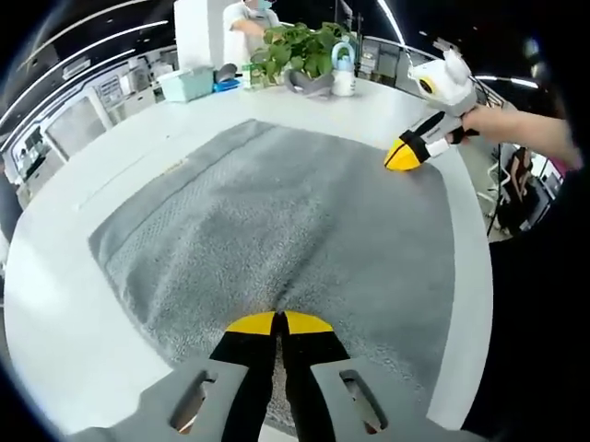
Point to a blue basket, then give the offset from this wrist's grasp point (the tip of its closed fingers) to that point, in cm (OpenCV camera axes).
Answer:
(187, 85), offset (-34.9, -54.9, 37.8)

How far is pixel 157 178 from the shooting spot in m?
0.22

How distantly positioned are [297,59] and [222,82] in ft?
1.08

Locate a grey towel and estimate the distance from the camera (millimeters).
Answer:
[295,230], 164 millimeters

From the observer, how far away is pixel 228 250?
150 millimetres

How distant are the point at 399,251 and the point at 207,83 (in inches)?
31.80

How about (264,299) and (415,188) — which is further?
(415,188)

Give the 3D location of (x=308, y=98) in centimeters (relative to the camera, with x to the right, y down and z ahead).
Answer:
(6.6, -36.7, 48.6)

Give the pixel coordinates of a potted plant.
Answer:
[300,45]

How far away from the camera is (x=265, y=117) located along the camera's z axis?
0.36 metres

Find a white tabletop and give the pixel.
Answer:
[54,304]

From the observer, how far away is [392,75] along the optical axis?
4068 millimetres

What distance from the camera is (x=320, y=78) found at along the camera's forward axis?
0.44 m

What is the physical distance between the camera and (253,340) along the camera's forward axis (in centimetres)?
7.6

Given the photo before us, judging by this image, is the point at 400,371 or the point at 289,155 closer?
the point at 400,371

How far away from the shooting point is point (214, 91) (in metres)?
0.62

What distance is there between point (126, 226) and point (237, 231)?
0.443ft

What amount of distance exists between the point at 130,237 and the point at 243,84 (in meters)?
0.68

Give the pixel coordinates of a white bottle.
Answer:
(345, 74)

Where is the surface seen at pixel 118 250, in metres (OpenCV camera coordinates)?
(-0.170, 0.026, 0.143)

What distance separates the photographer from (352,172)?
227mm

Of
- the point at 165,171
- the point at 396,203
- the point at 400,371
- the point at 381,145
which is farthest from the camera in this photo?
the point at 381,145
